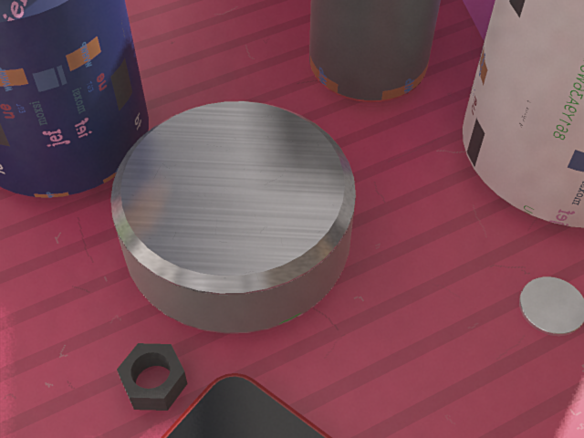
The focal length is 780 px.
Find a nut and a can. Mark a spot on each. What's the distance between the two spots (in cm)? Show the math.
Nut: pixel (148, 359), depth ≈ 26.2 cm
Can: pixel (234, 215), depth ≈ 26.1 cm
Offset across the image ≈ 5.6 cm
Depth offset = 26.2 − 26.1 = 0.1 cm
Total distance = √(offset across the image² + depth offset²) = √(5.6² + 0.1²) = 5.6 cm
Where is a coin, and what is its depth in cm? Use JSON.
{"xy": [552, 306], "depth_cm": 27.9}
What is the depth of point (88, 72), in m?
0.264
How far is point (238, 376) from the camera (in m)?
0.255
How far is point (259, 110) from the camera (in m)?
0.289
